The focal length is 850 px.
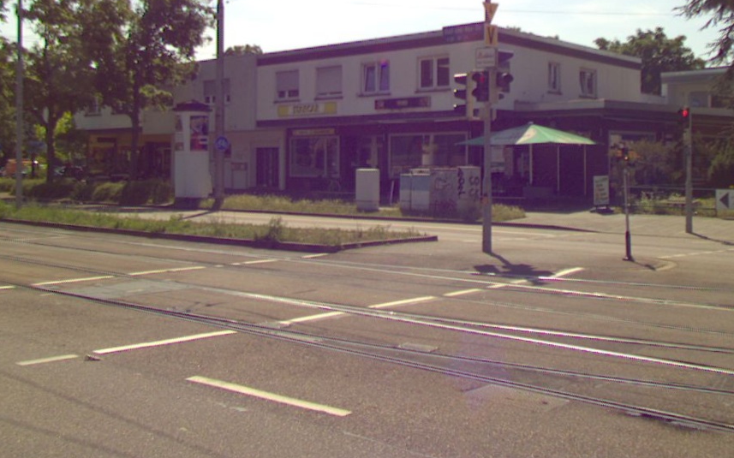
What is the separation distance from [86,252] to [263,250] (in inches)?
130

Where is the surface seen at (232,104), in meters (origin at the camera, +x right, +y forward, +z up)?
(-6.93, 43.72, 6.23)

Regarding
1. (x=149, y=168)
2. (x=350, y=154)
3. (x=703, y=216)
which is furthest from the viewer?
(x=149, y=168)

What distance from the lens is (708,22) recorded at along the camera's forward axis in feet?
106

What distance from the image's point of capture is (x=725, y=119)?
3689 centimetres

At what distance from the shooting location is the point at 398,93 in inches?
1430

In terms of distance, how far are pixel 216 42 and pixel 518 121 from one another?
41.7 ft

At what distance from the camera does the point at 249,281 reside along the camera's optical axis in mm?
11676

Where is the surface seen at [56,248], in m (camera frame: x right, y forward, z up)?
(-6.06, 16.89, -0.36)

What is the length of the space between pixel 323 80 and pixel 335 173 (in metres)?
5.02

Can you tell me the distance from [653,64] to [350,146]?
2777 centimetres

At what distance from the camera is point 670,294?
10.5 m

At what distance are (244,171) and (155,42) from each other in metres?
9.24

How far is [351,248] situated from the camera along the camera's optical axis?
15802mm

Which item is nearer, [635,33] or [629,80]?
[629,80]

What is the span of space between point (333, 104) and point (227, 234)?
22.1m

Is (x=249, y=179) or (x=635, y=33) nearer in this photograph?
(x=249, y=179)

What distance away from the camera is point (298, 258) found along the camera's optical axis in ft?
49.4

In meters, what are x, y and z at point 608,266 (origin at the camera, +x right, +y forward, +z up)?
(3.78, 13.43, -0.55)

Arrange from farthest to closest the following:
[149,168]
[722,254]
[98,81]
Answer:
[149,168] > [98,81] > [722,254]

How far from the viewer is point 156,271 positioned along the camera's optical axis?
13064mm

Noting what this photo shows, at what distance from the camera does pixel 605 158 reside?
3453 cm
